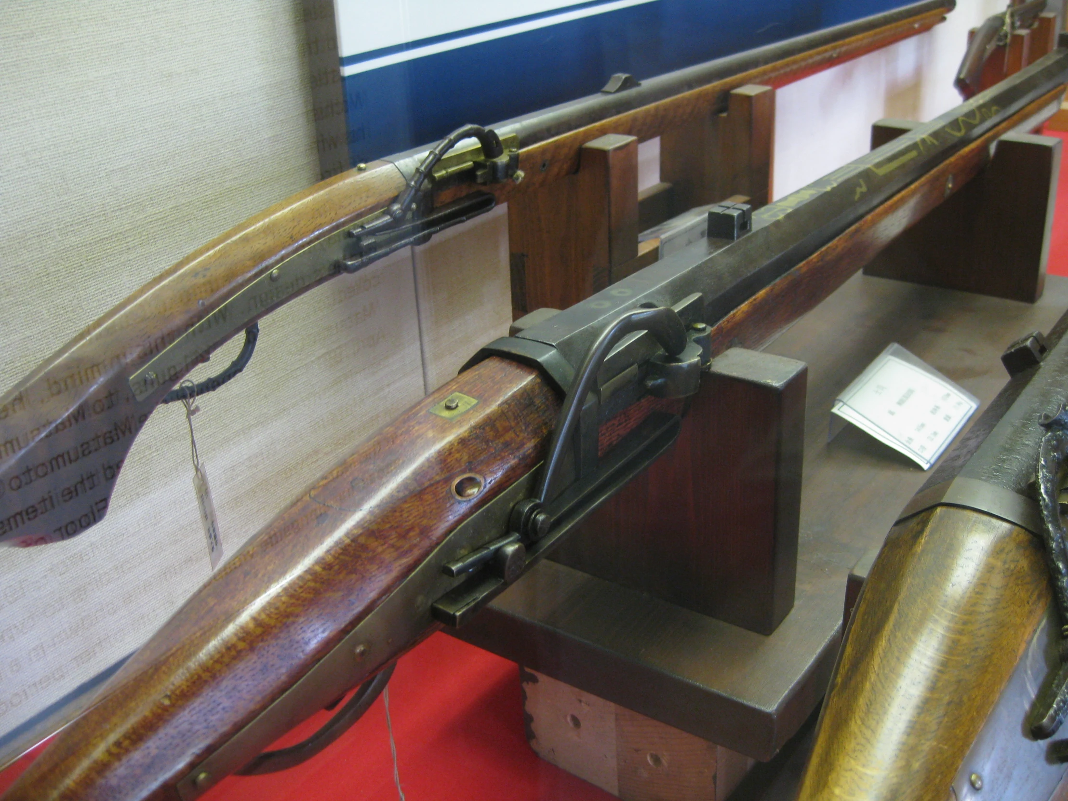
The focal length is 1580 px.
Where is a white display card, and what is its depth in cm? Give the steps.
Position in the image: (907, 405)
Opposite edges: (849, 384), (963, 425)
Apparent span = √((963 - 849)² + (425 - 384)²) = 121 px
True span ≈ 7.9 cm
Depth = focal length · true span / apparent span = 1580 · 7.9 / 121 = 103.2 cm
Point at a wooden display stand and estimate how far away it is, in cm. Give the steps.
Position in the image: (714, 502)
Opposite edges: (661, 596), (792, 359)
Apparent span = √((792 - 661)² + (596 - 359)²) = 271 px
True span ≈ 14.2 cm
Depth = focal length · true span / apparent span = 1580 · 14.2 / 271 = 82.8 cm
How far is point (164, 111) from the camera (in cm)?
78.6
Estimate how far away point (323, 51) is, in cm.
86.7
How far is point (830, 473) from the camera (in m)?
0.991
